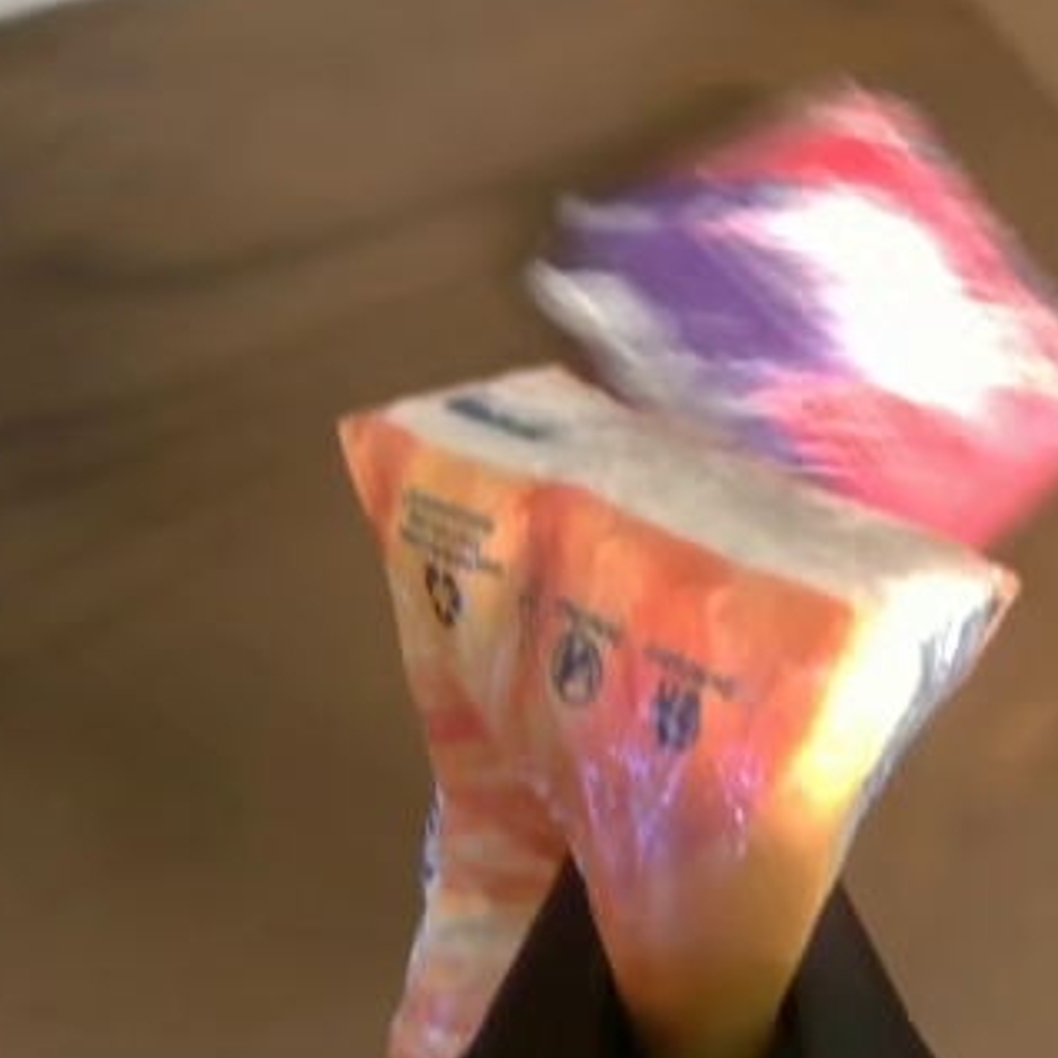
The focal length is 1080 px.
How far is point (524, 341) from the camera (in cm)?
32.6
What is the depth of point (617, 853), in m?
0.075
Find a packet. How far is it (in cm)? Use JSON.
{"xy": [803, 294], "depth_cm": 29.1}
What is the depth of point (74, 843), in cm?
23.5
